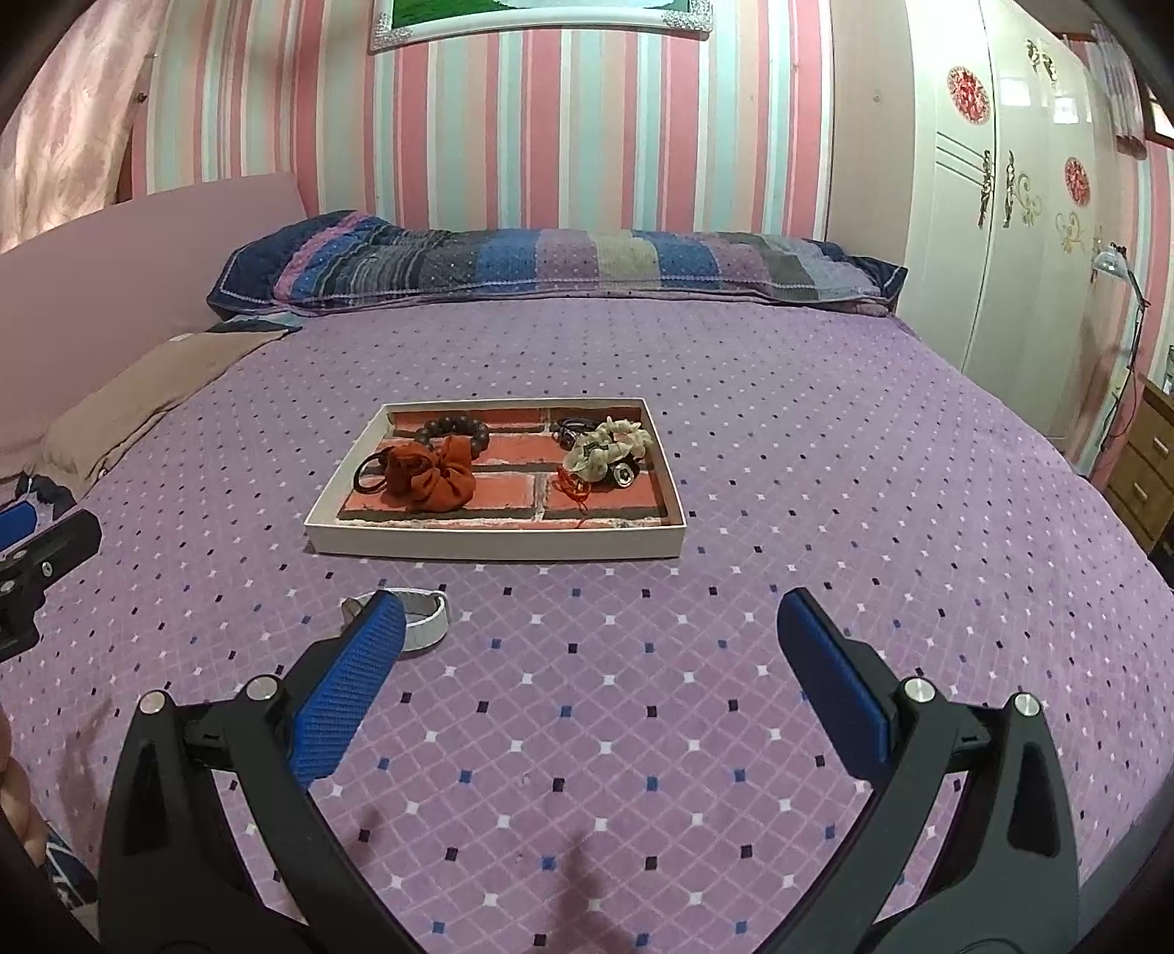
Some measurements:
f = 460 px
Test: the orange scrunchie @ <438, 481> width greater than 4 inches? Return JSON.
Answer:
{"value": false}
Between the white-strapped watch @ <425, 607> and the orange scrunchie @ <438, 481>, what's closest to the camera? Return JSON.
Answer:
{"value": "white-strapped watch"}
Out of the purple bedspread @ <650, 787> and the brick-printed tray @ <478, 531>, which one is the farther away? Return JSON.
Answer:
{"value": "brick-printed tray"}
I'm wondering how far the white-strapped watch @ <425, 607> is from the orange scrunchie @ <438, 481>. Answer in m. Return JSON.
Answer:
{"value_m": 0.141}
